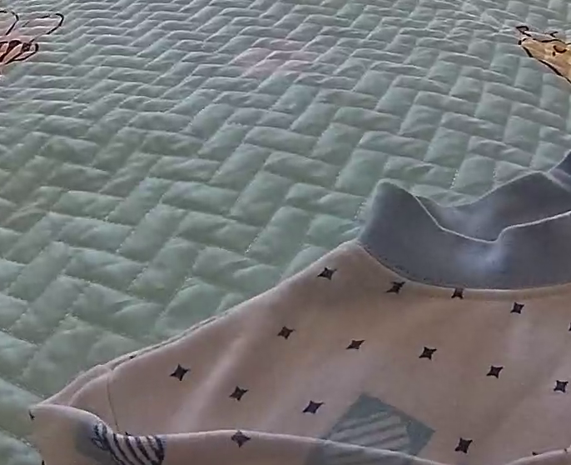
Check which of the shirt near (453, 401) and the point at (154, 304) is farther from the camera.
The point at (154, 304) is more distant.
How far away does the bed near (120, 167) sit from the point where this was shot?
Estimated at 27cm.
